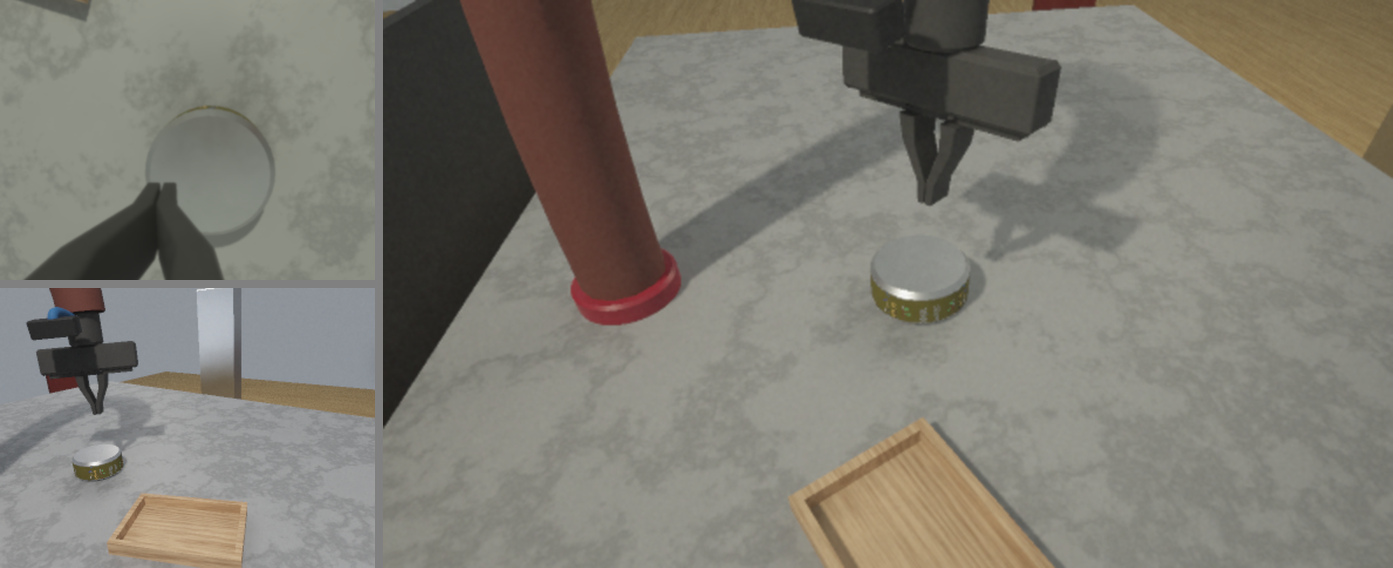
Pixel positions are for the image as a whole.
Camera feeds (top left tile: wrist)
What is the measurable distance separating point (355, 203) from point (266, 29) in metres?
0.145

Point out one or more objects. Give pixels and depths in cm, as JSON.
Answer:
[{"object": "can", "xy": [214, 167], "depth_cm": 20.2}]

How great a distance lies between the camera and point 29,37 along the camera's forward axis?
233 millimetres

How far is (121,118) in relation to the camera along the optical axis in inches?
9.38

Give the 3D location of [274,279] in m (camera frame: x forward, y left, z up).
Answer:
(0.251, -0.068, -0.109)

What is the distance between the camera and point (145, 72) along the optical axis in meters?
0.230

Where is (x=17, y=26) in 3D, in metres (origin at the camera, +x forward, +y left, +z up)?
(0.233, 0.122, 0.082)

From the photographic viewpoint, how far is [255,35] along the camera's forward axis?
0.715ft

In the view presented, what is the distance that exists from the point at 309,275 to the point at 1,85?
0.901 feet

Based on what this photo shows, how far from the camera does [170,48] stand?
0.225 metres

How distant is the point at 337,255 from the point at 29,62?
27.3 cm

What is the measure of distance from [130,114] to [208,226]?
98mm

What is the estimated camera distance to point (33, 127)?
246mm

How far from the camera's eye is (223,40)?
0.723ft

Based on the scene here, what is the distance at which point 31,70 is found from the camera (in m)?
0.238
